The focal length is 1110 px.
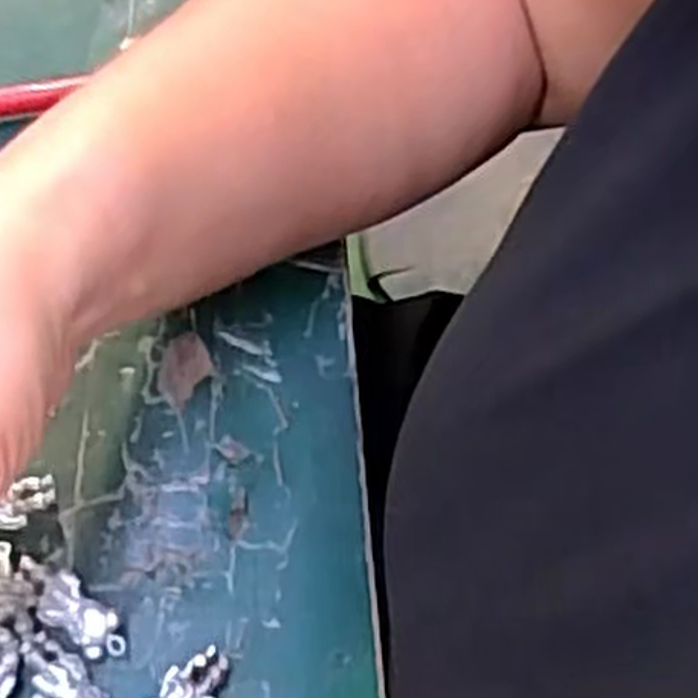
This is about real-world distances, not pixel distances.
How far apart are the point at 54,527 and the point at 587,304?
0.16m

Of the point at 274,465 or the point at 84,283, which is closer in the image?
the point at 84,283

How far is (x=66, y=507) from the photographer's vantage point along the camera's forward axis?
0.958 ft

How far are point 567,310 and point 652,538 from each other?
1.90 inches

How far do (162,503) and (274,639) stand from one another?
0.154ft

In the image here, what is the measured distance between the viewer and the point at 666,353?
183mm

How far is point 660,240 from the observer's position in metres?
0.19

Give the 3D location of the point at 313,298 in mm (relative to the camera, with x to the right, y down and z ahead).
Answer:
(-11, -15, 329)

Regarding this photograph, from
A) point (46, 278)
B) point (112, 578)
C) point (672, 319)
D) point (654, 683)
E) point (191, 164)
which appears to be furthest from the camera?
point (112, 578)

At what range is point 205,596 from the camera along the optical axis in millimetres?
287

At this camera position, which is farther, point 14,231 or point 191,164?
point 191,164

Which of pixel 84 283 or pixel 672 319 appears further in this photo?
pixel 84 283

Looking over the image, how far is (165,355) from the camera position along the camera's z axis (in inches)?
12.34

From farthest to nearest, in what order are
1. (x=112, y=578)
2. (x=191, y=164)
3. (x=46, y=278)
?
1. (x=112, y=578)
2. (x=191, y=164)
3. (x=46, y=278)

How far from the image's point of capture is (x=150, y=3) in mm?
372

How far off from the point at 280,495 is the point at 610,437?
0.13 m

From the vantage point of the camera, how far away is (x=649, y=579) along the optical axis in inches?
6.72

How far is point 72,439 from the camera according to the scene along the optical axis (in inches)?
11.89

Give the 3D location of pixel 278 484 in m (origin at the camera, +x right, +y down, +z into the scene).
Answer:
(-0.019, 0.037, 0.301)

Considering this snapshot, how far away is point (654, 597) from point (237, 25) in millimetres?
175

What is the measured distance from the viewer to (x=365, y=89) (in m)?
0.28

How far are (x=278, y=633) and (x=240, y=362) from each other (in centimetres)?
7.8

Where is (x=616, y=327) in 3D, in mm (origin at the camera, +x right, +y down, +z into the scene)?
(45, -3, 193)
